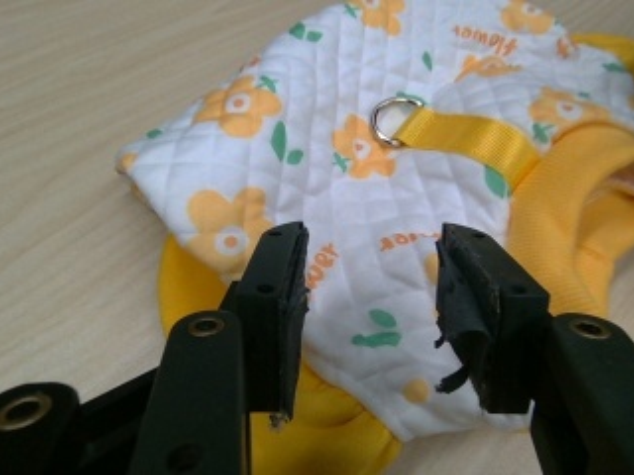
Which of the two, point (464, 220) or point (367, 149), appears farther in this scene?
point (367, 149)

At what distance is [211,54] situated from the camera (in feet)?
0.736

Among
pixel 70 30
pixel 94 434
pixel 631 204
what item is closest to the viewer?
pixel 94 434

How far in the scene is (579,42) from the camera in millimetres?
195

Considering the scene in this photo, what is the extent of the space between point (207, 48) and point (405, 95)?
114mm

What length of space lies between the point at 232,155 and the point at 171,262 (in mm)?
43

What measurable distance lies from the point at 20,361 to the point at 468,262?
0.452 ft

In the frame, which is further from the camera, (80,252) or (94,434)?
(80,252)

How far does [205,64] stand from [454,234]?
0.176 metres

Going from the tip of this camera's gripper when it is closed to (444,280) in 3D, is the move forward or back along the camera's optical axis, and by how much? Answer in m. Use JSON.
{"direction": "back", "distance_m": 0.019}

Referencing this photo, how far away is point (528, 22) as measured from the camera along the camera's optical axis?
19.0cm

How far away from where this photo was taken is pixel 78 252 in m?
0.159

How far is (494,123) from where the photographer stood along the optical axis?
14.7cm

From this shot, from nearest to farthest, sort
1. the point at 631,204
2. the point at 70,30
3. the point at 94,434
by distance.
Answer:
1. the point at 94,434
2. the point at 631,204
3. the point at 70,30

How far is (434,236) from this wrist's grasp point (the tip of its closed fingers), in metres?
0.025

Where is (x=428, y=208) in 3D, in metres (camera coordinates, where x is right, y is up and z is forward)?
(0.037, 0.009, 0.140)

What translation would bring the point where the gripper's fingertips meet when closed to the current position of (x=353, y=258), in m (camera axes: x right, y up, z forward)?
(-0.004, 0.001, 0.019)

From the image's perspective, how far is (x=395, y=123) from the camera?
6.65 inches

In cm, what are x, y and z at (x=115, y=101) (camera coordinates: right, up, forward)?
(-9.2, 6.3, 20.2)

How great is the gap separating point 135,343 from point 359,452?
0.079 meters

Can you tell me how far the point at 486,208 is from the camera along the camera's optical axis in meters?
0.137

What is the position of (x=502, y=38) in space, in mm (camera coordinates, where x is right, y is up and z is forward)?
(84, 90, 189)

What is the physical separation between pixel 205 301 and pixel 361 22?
13.0cm

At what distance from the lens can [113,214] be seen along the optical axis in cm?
16.8

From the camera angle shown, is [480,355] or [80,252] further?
[80,252]

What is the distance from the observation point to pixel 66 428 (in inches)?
2.21

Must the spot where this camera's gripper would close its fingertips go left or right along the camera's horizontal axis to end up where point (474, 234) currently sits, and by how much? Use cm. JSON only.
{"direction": "right", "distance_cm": 2.0}
